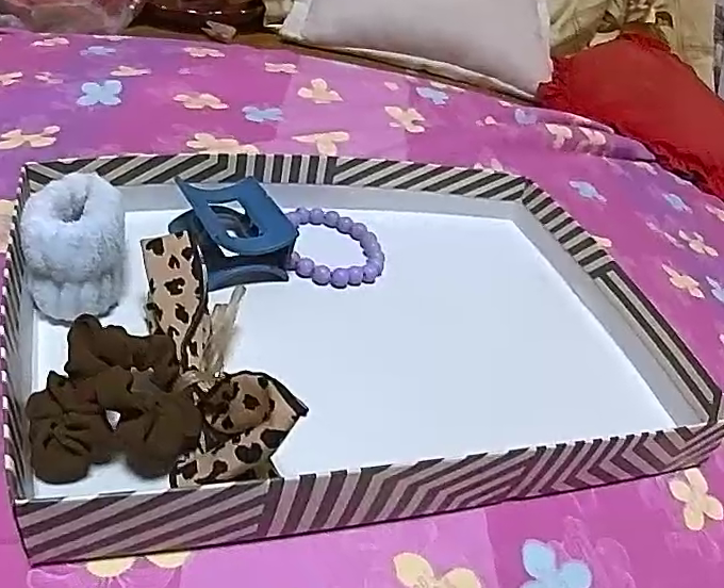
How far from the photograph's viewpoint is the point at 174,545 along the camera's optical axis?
0.641 feet

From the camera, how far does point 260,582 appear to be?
0.20 metres

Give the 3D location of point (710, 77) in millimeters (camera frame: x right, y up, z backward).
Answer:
(648, 422, -1035)

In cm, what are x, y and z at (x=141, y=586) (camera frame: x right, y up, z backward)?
(-7.0, -9.4, -18.7)

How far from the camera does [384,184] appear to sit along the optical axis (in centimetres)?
41.6

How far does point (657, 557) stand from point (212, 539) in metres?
0.20

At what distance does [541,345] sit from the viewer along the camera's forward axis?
0.35 meters

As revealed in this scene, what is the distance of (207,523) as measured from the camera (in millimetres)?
192

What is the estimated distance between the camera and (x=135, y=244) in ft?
1.10

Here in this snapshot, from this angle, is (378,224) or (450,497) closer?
(450,497)

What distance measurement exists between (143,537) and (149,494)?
0.079 feet

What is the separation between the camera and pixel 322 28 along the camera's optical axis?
0.89 metres

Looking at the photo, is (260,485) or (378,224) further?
(378,224)

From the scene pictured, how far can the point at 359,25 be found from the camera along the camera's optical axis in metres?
0.89

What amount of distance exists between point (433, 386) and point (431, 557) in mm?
93

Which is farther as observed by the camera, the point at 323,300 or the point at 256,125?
the point at 256,125

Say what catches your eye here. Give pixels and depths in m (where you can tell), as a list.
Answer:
- red cushion [676, 124]: 0.794 m
- purple bead bracelet [340, 250]
- brown scrunchie [91, 417]: 0.202 m
- leopard bow [233, 425]: 0.200 m
- pale blue scrunchie [66, 250]: 0.250 m
- striped tray [312, 496]: 0.200 m

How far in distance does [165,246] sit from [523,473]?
0.563ft
